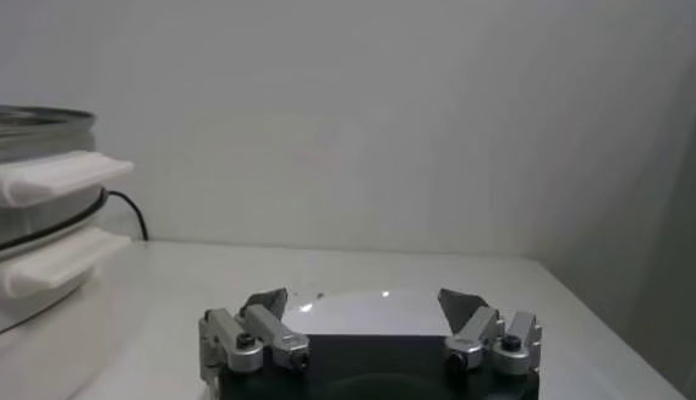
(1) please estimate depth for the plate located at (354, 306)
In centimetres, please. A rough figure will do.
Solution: 44 cm.
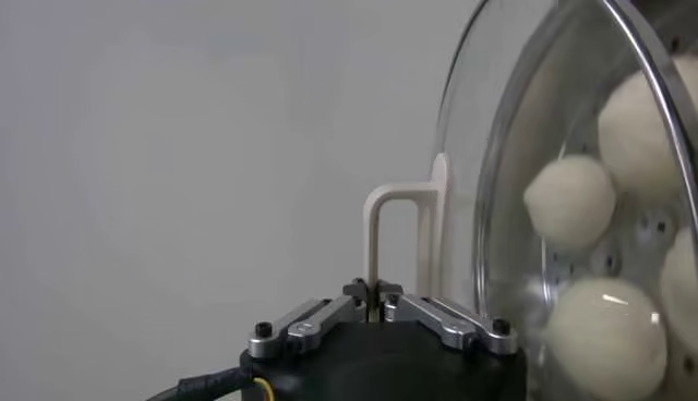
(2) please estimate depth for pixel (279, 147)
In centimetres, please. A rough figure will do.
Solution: 56 cm.
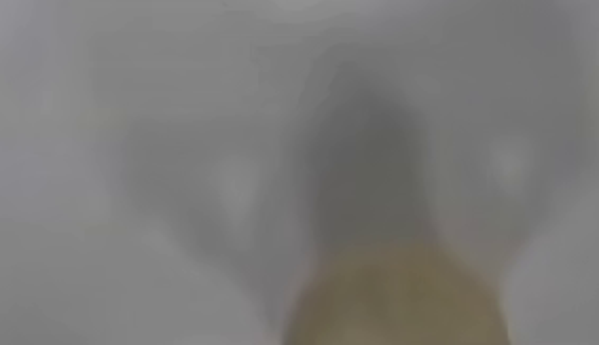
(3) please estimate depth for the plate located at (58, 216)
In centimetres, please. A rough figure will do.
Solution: 28 cm.
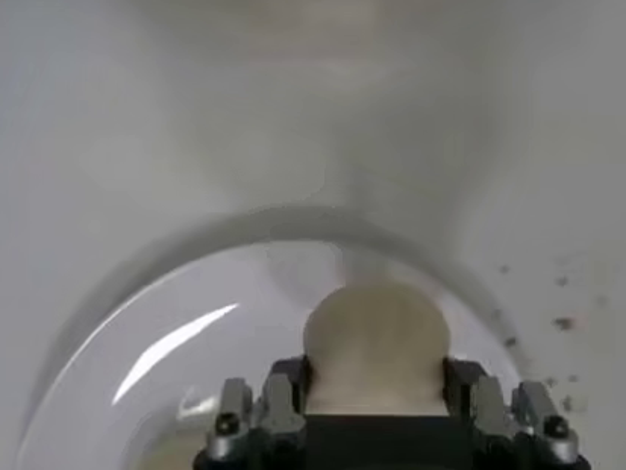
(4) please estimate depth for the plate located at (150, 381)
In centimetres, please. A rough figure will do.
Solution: 34 cm.
